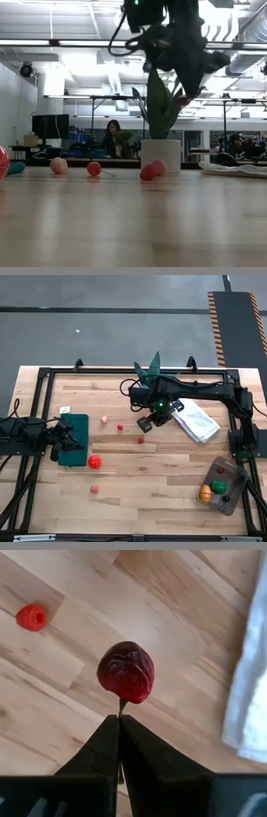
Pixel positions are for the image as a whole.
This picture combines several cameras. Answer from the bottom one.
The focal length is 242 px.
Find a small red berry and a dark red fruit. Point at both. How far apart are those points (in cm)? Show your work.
Small red berry: at (32, 617), depth ≈ 20.3 cm
Dark red fruit: at (125, 672), depth ≈ 10.4 cm
Gap across the image ≈ 8.5 cm
Depth gap = 20.3 - 10.4 = 9.9 cm
Distance = sqrt(gap across the image^2 + depth gap^2) = sqrt(8.5^2 + 9.9^2) = 13.0 cm
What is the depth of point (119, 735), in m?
0.087
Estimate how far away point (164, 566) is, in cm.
20.0
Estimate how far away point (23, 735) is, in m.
0.289
